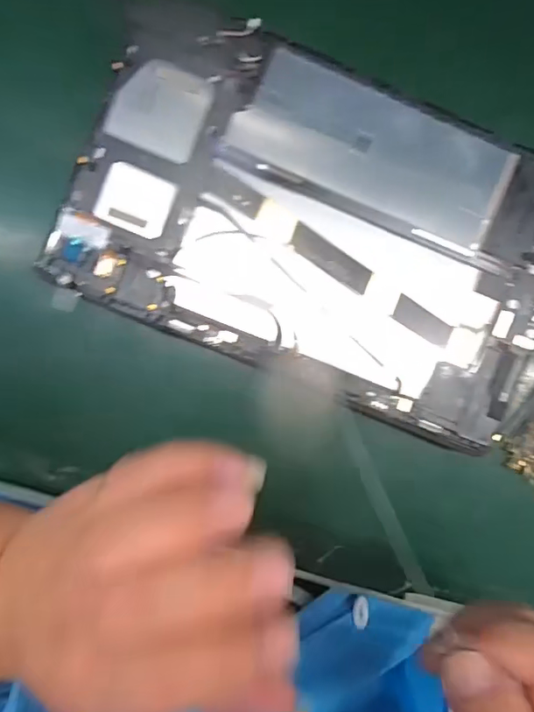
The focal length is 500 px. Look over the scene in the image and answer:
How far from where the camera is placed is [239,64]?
0.820 ft

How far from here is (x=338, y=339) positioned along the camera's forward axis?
253 millimetres

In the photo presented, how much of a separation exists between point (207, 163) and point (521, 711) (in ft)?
0.851

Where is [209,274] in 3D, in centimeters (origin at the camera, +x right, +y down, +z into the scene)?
(-2.7, -3.9, 25.5)

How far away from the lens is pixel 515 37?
14.30 inches

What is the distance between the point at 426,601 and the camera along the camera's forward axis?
277mm

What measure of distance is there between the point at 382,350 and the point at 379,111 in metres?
0.118

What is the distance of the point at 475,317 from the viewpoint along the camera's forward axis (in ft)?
0.815

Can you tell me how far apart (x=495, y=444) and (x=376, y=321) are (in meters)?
0.103

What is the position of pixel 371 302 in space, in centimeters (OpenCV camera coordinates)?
(5.3, -2.6, 25.2)

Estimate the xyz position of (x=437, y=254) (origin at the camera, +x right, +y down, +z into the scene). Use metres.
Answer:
(0.086, -0.051, 0.250)

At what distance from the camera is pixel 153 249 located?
255 mm

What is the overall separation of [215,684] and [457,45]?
438 millimetres

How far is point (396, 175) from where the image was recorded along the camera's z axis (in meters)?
0.251

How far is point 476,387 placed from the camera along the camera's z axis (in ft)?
0.816

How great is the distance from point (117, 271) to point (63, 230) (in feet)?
0.102

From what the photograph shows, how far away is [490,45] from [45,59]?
1.095 feet

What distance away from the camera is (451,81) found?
39.1 cm
